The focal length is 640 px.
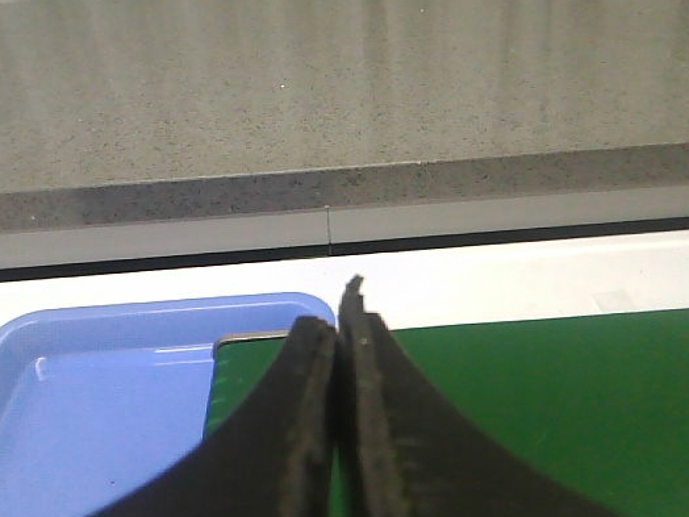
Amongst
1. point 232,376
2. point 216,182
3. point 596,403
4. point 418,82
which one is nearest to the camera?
point 596,403

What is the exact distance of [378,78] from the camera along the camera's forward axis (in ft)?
2.33

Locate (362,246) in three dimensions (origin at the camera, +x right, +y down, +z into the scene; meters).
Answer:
(0.017, -0.011, 0.613)

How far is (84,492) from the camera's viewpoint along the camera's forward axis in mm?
421

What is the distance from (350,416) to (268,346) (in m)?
0.33

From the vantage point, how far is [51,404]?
482mm

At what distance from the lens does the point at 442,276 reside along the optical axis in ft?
1.90

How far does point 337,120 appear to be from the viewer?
24.72 inches

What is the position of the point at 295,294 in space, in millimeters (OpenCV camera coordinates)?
(-40, 28, 522)

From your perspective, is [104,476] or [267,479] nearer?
[267,479]

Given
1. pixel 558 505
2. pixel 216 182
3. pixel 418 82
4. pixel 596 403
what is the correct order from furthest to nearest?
pixel 418 82, pixel 216 182, pixel 596 403, pixel 558 505

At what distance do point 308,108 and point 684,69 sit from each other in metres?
0.40

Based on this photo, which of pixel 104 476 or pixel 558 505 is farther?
pixel 104 476

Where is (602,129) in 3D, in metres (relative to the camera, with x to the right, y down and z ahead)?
(0.233, -0.116, 0.580)

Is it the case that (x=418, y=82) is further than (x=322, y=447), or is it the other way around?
(x=418, y=82)

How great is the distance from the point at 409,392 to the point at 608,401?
0.32 m

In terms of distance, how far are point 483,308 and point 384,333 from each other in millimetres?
451

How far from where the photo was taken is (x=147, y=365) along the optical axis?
0.51 meters

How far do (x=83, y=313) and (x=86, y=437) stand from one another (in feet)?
0.33

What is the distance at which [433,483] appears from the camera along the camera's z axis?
0.07m

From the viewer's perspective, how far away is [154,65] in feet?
2.55

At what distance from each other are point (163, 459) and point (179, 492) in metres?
0.40

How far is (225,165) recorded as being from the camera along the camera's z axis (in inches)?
22.23
